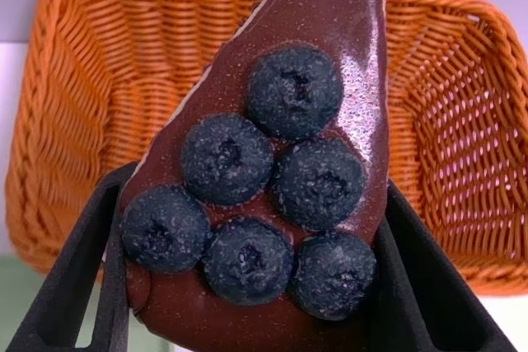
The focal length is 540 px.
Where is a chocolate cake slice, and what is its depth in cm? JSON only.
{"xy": [252, 203], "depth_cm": 10.8}
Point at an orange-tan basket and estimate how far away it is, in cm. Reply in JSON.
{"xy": [139, 17], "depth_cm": 34.9}
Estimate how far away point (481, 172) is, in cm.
33.2
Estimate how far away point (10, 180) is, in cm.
26.9
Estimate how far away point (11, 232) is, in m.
0.259
